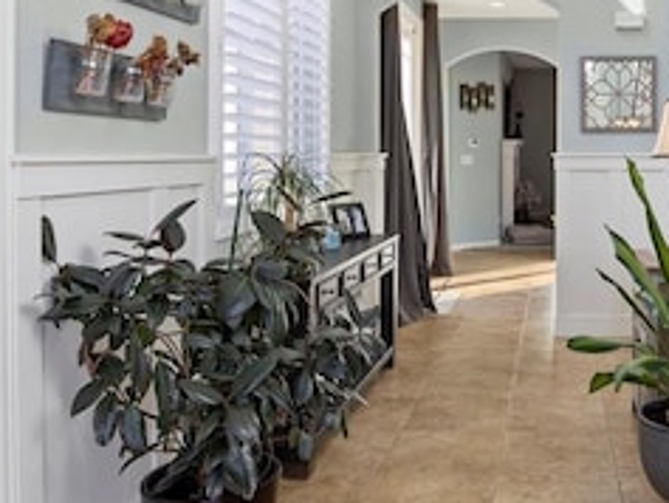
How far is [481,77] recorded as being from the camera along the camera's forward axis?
9.36 metres

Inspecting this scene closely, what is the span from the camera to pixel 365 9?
4923mm

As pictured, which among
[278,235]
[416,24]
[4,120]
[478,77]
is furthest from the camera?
[478,77]

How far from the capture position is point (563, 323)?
4.71 meters

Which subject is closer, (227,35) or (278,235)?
(278,235)

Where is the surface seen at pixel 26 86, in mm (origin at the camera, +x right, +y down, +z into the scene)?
(-678, -399, 2032)

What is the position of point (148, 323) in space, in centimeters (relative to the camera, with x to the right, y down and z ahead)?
(-39, 15, 201)

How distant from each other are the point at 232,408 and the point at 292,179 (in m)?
1.45

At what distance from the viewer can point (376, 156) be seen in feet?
16.5

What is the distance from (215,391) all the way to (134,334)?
24cm

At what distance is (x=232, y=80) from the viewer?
3.17 m

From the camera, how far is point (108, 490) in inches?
98.0

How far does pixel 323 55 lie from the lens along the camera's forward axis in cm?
422

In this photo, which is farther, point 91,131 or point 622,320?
point 622,320

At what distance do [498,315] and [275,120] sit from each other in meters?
2.55

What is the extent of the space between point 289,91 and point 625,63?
215cm

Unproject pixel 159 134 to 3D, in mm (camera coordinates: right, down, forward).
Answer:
(-508, -379, 2624)

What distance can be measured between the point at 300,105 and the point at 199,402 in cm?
223

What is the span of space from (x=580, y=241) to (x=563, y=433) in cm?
185

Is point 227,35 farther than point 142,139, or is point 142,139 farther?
point 227,35

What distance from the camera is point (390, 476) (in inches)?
114

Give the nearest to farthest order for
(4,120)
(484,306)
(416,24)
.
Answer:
(4,120) → (484,306) → (416,24)

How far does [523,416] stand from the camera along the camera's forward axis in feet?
11.1
